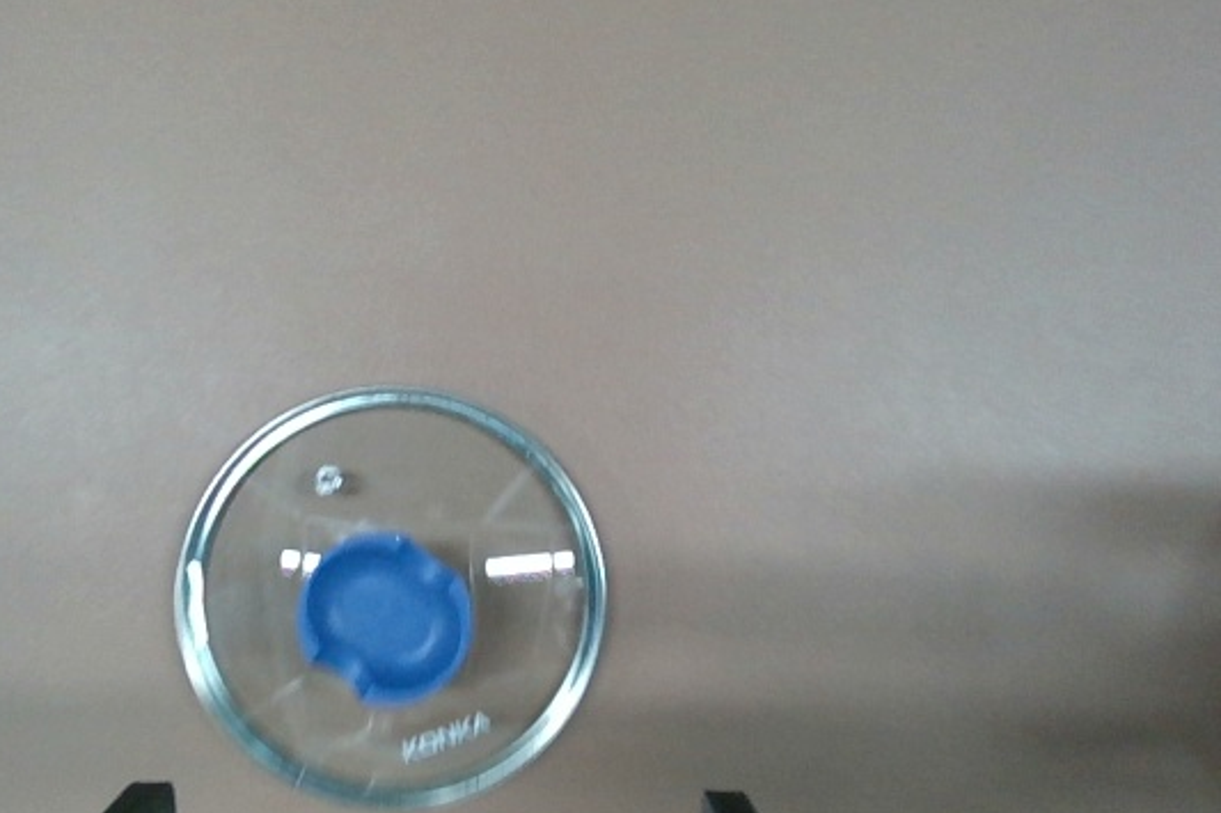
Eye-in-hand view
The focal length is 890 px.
Please work out how wide the lid at column 392, row 564 is. Roughly is fine. Write numbers in words. Answer: seventeen centimetres
